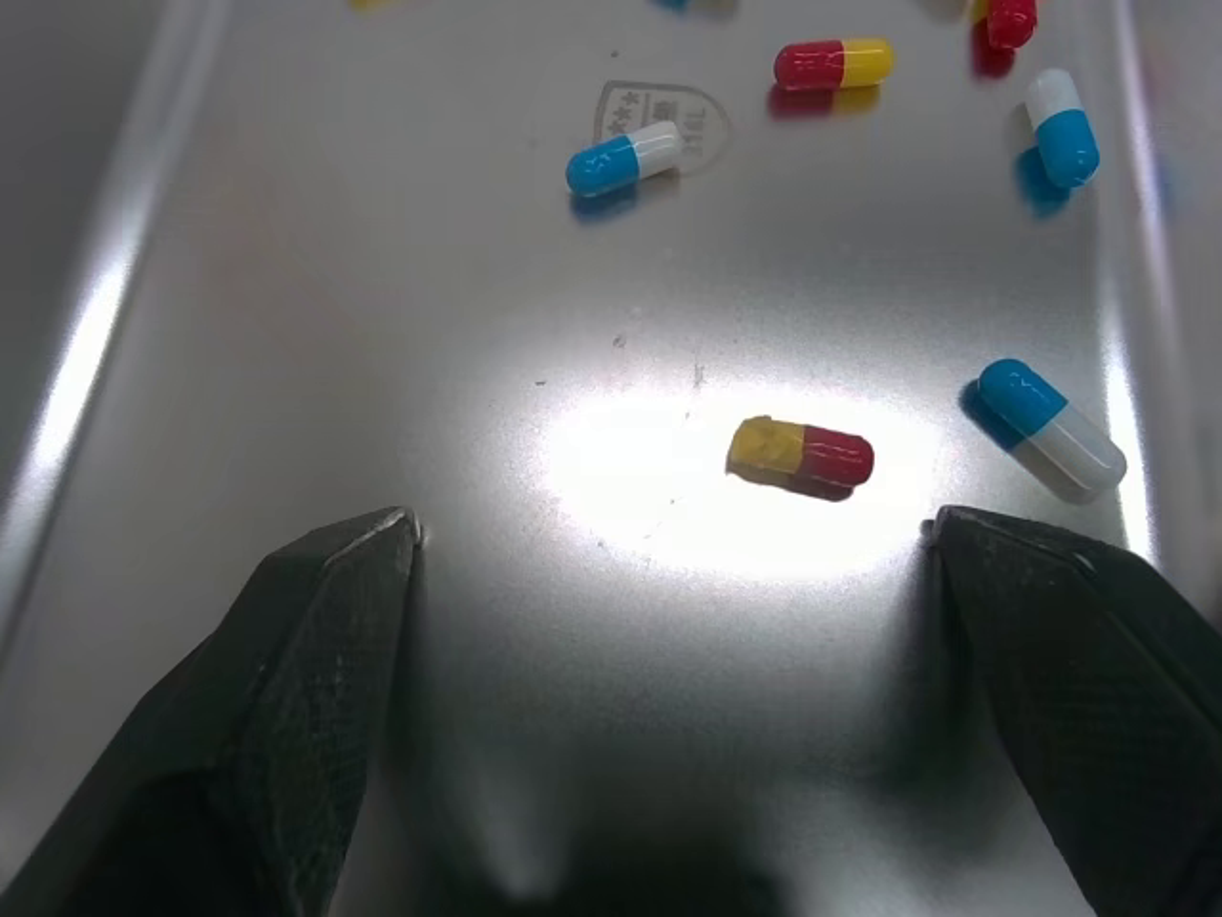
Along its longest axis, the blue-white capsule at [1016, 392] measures 2.4 centimeters.
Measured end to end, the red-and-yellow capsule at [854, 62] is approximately 1.9 centimeters.
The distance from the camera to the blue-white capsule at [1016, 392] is 10.6 centimeters.
